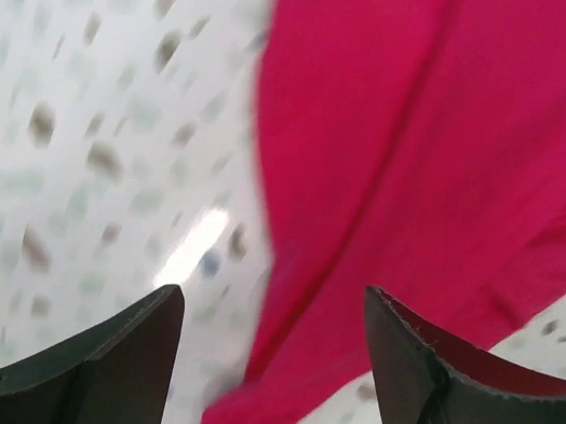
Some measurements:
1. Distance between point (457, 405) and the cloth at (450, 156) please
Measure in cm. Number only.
20.4
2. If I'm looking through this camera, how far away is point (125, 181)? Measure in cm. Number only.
25.7
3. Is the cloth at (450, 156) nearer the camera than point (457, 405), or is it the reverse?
point (457, 405)
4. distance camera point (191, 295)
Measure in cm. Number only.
26.2
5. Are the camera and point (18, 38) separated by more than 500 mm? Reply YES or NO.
NO
